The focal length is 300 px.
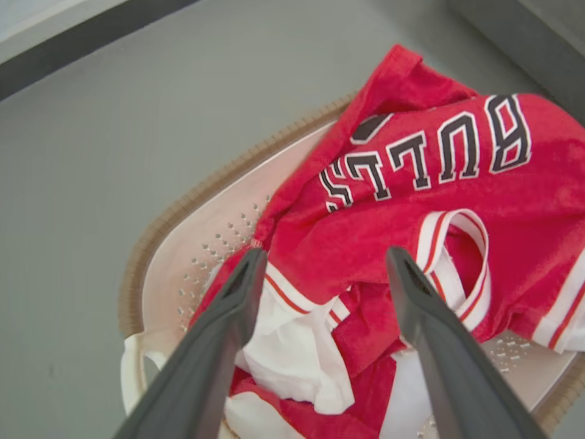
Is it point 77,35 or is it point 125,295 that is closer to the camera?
point 125,295

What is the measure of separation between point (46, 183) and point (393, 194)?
1.408 feet

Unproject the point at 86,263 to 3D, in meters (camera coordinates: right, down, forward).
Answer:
(-0.237, 0.051, 0.358)

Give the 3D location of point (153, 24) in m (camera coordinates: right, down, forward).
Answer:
(-0.210, -0.297, 0.474)

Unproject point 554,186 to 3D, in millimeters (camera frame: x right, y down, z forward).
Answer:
(176, -22, 181)

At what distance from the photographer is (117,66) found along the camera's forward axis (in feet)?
1.490

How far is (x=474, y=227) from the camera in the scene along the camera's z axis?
0.205 metres

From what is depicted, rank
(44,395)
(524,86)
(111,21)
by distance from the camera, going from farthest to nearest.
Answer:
(111,21), (524,86), (44,395)

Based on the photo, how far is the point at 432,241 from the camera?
187mm

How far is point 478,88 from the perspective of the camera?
0.396 m

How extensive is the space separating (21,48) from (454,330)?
564 mm

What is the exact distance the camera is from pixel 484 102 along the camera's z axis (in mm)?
187

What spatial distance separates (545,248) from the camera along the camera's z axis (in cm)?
17.9

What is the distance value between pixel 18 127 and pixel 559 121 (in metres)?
0.611

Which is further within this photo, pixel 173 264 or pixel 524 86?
pixel 524 86

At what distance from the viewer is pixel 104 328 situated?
1.083 feet

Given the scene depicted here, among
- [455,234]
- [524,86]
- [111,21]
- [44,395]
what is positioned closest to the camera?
[455,234]

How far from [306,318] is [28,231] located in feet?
1.246

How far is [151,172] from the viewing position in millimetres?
391

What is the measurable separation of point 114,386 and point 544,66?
0.607 metres

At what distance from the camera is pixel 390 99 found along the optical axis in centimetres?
20.7

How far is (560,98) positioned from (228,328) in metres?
0.482

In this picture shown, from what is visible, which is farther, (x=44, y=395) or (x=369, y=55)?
(x=369, y=55)
